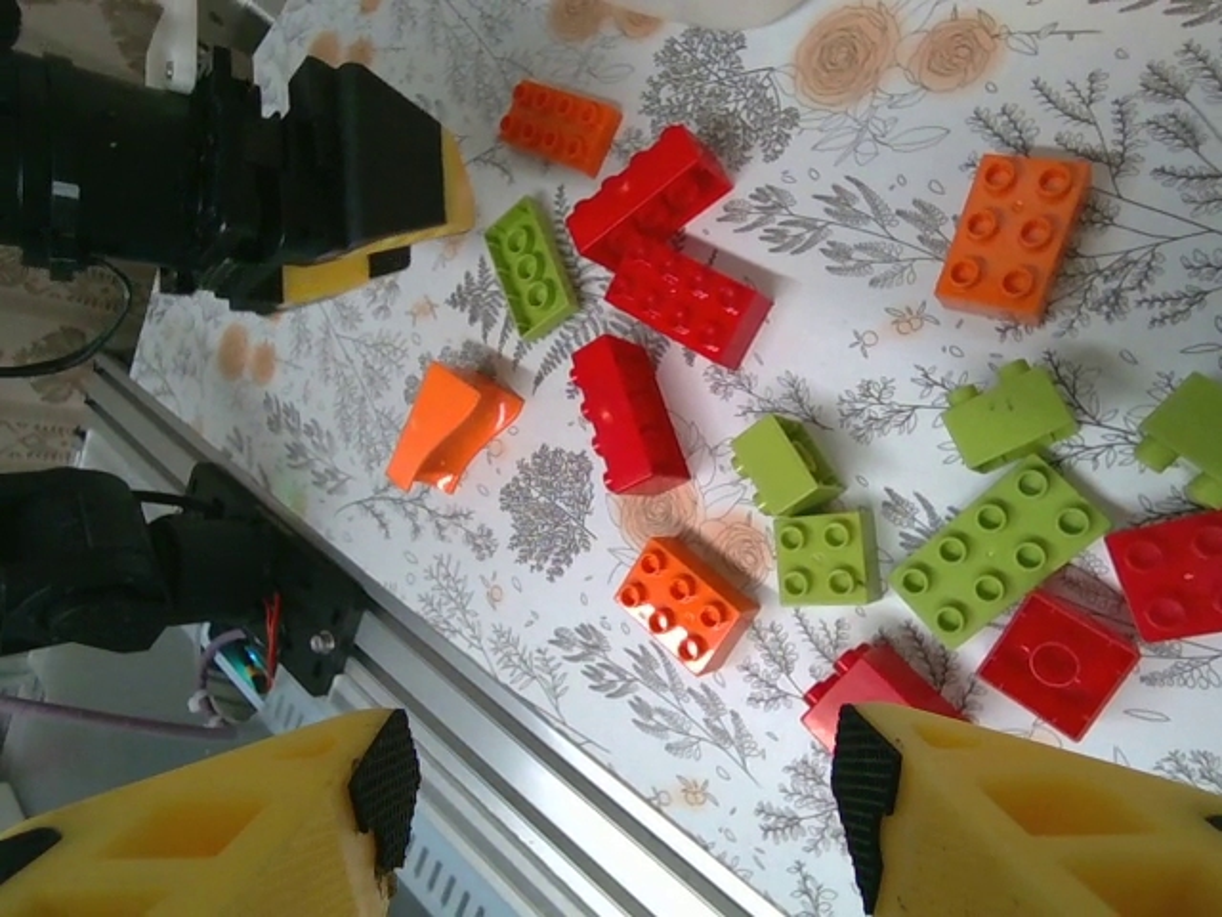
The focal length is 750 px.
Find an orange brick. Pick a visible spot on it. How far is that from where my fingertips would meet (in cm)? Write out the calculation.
Where the fingertips would meet: pixel (626, 742), depth ≈ 9.3 cm
Orange brick: pixel (686, 604), depth ≈ 28.7 cm
Ahead = object depth − fingertip depth = 28.7 − 9.3 = 19.4 cm
Right of the fingertips ≈ 2.6 cm
Down from the fingertips ≈ 2.1 cm
Straight-line distance = √(ahead² + right² + down²) = √(19.4² + 2.6² + 2.1²) = 19.7 cm
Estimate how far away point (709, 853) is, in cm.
29.5
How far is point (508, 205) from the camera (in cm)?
38.0
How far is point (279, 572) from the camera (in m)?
0.45
